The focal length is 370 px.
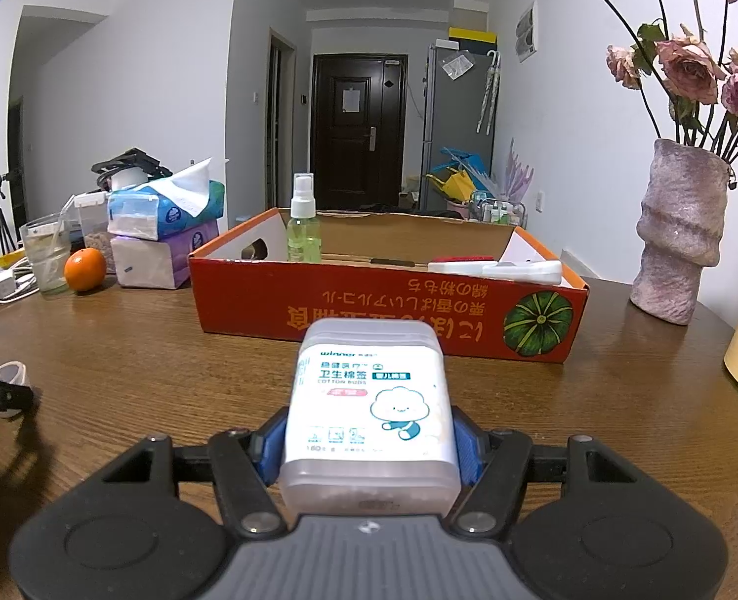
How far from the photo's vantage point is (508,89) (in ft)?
7.173

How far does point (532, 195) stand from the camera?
175.4cm

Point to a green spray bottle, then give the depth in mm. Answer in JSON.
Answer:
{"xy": [303, 223], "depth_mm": 331}

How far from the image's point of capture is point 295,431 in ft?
0.341

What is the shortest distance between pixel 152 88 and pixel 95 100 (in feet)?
2.356

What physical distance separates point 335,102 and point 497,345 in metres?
4.677

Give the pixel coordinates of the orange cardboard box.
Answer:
(350,312)

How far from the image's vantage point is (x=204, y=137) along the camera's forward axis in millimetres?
2378

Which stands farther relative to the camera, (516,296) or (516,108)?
(516,108)

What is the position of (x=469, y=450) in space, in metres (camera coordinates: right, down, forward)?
(0.029, 0.043, 0.097)

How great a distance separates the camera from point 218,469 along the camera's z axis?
7.2 cm

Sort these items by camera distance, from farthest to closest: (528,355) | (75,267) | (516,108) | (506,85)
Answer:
(506,85)
(516,108)
(75,267)
(528,355)

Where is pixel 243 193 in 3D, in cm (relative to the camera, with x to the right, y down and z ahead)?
(-104.5, -90.3, 288.5)

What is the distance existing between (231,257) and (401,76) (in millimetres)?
4576

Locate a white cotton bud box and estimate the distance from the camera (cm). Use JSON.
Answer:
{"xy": [370, 406], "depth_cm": 11.1}

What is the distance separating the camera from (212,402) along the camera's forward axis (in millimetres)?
226

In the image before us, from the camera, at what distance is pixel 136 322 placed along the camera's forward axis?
323mm

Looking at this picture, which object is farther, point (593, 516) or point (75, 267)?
point (75, 267)

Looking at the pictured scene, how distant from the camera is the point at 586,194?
115.4cm

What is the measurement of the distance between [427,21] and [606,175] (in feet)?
12.827
